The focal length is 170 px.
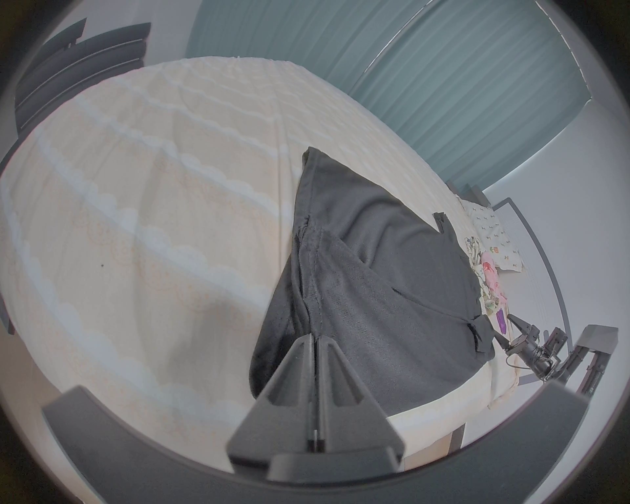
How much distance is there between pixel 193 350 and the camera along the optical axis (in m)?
0.075

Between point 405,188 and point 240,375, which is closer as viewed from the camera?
point 240,375

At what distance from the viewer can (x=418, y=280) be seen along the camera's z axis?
0.704 feet

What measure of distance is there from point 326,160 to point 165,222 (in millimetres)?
195

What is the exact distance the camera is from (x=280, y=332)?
0.335 ft

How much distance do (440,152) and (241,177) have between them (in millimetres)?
1866

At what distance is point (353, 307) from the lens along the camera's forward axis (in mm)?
136

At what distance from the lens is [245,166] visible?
0.511 ft

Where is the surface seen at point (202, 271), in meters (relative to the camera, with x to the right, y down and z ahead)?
(-0.073, 0.013, 0.098)

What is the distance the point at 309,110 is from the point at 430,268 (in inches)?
16.45

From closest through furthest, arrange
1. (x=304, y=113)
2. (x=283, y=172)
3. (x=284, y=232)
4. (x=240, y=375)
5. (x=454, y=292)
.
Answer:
(x=240, y=375) < (x=284, y=232) < (x=283, y=172) < (x=454, y=292) < (x=304, y=113)

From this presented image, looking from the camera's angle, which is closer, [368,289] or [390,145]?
[368,289]

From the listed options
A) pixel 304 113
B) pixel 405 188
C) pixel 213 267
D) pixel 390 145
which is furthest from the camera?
pixel 390 145

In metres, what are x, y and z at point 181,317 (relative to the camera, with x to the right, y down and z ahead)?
(-0.077, 0.038, 0.080)

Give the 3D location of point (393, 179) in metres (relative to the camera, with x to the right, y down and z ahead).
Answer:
(0.189, -0.173, 0.367)

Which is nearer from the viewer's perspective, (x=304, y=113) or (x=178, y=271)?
(x=178, y=271)

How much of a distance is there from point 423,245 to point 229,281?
0.300 metres

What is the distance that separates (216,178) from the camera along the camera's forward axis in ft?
0.434

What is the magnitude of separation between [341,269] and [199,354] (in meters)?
0.121

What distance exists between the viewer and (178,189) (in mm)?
110

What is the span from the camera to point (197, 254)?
10.0 centimetres

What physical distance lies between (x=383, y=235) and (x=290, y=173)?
0.138 meters

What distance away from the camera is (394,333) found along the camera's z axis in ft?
0.482
